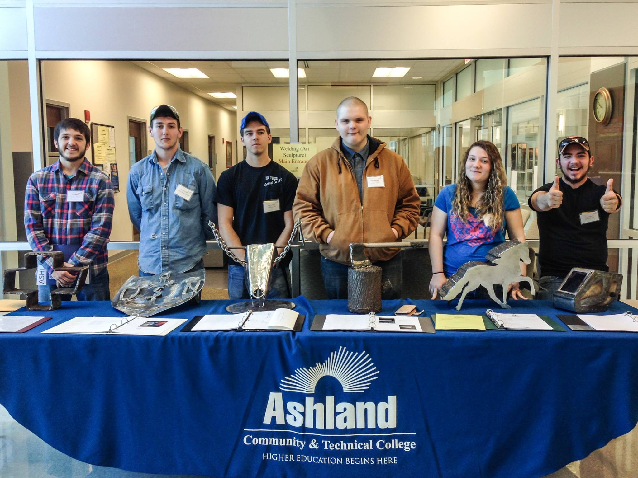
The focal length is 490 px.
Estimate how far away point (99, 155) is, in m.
4.617
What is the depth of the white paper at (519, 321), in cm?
194.0
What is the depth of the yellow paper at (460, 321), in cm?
192.5
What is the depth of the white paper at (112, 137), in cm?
484.0
